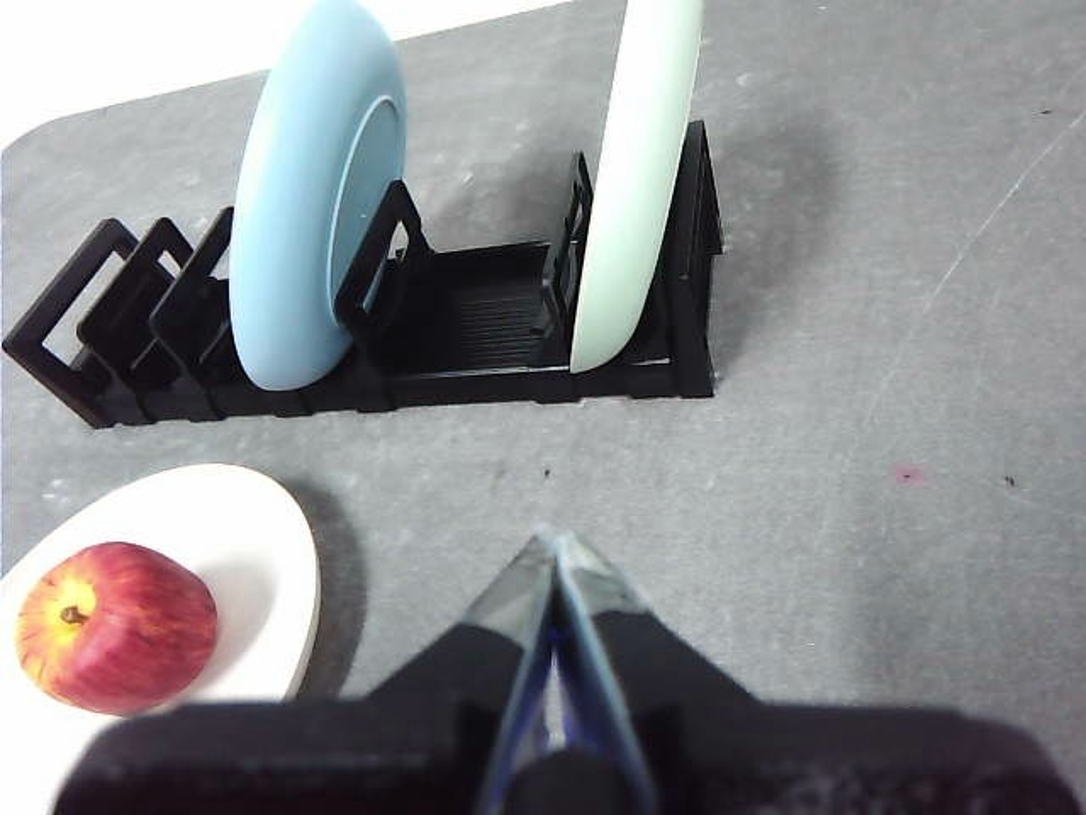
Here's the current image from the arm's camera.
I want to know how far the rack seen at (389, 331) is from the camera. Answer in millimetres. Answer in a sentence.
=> From where the picture was taken, the rack seen at (389, 331) is about 447 millimetres away.
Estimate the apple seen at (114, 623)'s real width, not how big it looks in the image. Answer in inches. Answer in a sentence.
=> To fit around the apple seen at (114, 623), the fingers should spread 3 inches.
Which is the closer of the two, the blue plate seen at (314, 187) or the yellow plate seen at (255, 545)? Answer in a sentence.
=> Weighing the blue plate seen at (314, 187) against the yellow plate seen at (255, 545) for camera distance, the nearer is the blue plate.
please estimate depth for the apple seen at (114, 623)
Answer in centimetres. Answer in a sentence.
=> The apple seen at (114, 623) lies at roughly 31 centimetres from the camera.
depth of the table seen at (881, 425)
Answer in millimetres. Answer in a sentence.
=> The distance from the camera to the table seen at (881, 425) is 344 millimetres.
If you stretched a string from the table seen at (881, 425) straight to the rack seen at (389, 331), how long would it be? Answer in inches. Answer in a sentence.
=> The segment joining the table seen at (881, 425) and the rack seen at (389, 331) has a length of 11 inches.
